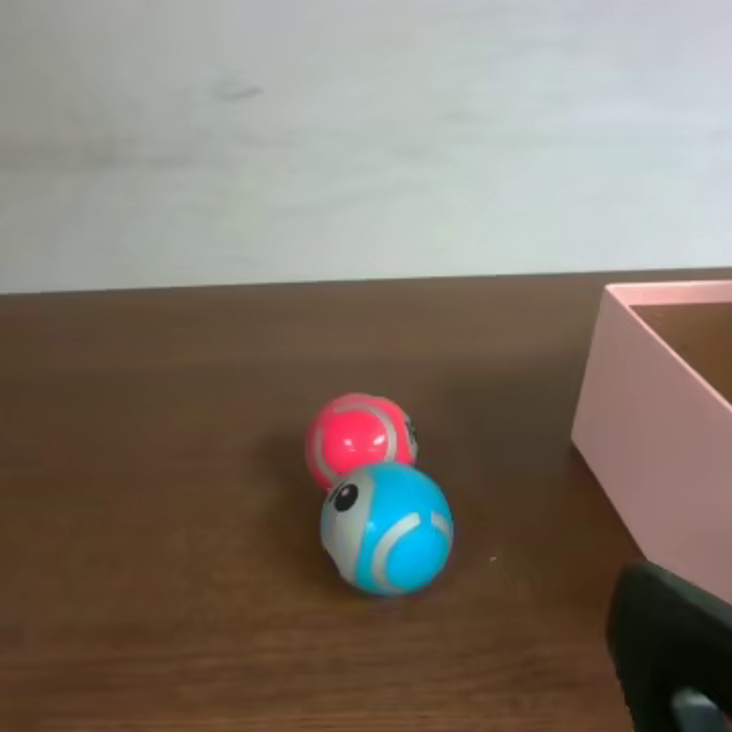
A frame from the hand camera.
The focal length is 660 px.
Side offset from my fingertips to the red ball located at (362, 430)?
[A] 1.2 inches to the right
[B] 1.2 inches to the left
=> A
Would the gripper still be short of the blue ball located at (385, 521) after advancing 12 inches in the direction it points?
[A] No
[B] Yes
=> A
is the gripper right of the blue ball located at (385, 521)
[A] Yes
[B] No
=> B
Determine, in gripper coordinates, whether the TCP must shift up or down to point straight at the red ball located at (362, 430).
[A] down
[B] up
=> A
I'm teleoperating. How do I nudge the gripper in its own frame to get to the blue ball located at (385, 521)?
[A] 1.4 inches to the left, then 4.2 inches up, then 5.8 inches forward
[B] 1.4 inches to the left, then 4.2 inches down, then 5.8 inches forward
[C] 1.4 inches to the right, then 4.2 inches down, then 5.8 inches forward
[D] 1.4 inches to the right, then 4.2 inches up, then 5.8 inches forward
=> C
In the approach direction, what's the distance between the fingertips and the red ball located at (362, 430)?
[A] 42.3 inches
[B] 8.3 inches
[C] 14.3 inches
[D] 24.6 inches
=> B
